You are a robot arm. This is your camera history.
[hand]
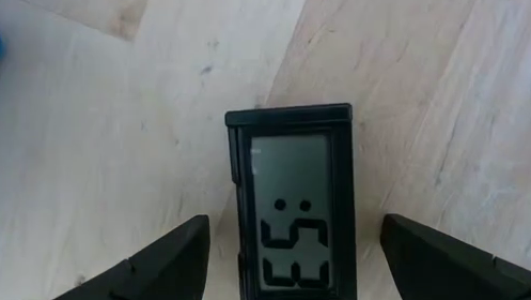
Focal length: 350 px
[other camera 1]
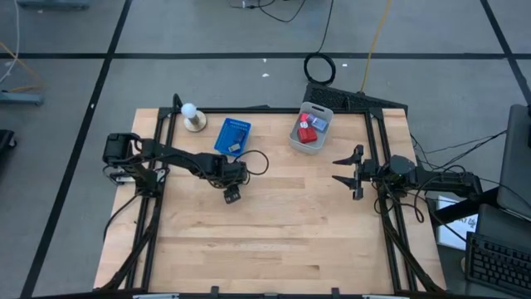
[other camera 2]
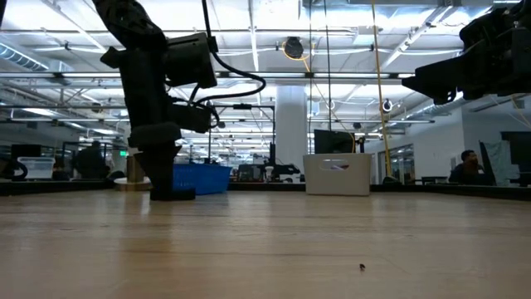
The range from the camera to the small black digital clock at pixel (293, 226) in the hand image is 10.4 centimetres.
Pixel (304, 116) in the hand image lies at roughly 10.2 centimetres from the camera.
